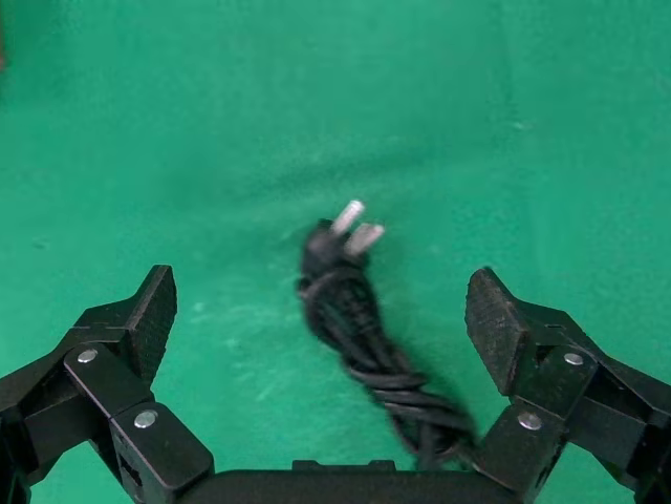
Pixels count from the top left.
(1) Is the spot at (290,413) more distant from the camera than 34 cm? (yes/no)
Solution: No
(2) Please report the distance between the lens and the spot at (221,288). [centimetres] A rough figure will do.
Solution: 26 cm
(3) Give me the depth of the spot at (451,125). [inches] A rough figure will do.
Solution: 10 in
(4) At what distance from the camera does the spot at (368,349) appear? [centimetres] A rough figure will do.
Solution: 24 cm
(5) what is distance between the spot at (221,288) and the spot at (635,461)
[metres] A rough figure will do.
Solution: 0.20 m
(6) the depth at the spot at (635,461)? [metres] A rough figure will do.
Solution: 0.10 m
